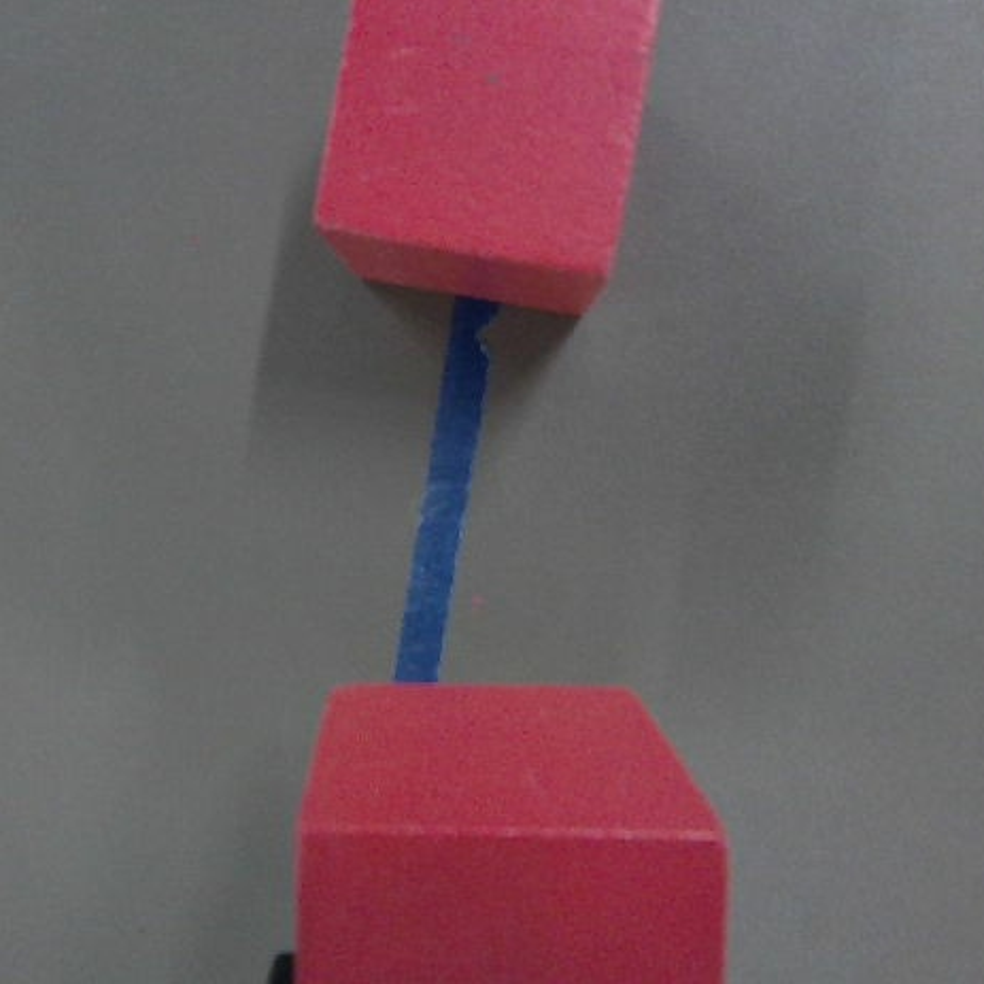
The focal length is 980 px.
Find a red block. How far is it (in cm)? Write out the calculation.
Location: (500, 834)
Edges: (300, 835), (723, 835)
Apparent size = 723 - 300 = 423 px
True size ≈ 5.2 cm
Depth = focal length · true size / apparent size = 980 · 5.2 / 423 = 12.0 cm
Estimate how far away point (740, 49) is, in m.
0.21
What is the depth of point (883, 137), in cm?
20.3
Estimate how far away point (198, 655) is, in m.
0.22
